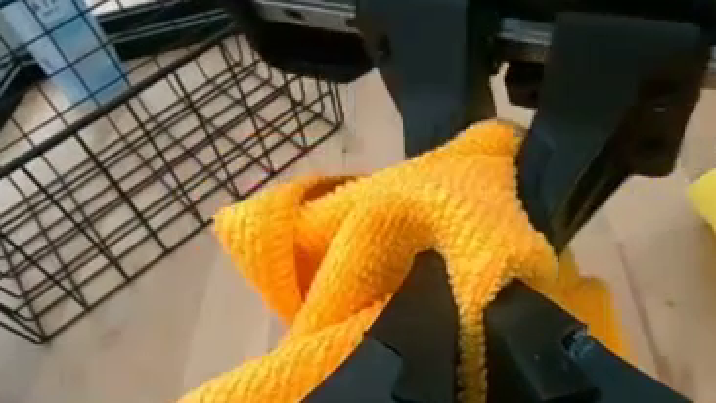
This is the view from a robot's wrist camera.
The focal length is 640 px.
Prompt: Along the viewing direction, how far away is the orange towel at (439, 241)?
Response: 10.5 cm

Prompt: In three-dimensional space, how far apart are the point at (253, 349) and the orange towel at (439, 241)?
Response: 26.5 cm

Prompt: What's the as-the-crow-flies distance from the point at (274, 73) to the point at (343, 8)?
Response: 37.9 cm

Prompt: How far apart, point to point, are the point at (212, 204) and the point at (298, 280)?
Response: 32.9 cm

